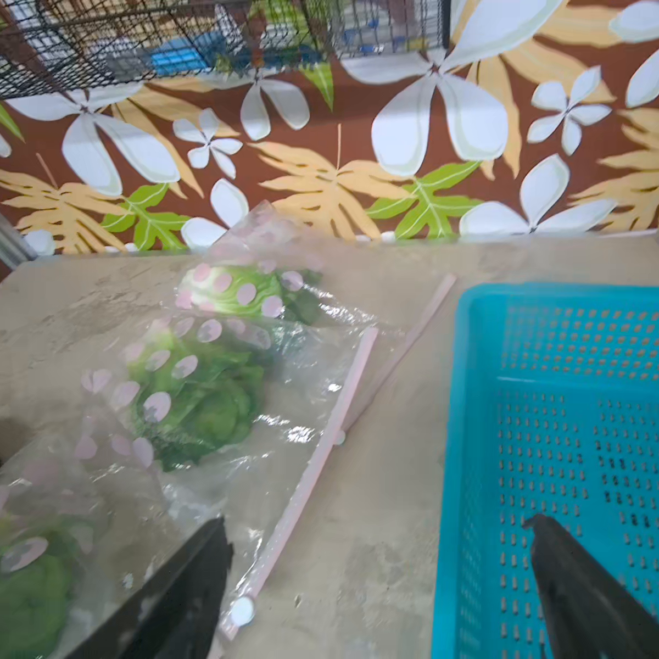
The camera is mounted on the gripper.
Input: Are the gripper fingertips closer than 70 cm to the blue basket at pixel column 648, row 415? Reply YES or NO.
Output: YES
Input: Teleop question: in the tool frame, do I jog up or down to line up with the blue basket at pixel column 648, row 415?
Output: down
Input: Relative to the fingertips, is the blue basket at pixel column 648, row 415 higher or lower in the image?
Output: higher
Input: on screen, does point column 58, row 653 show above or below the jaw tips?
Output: below
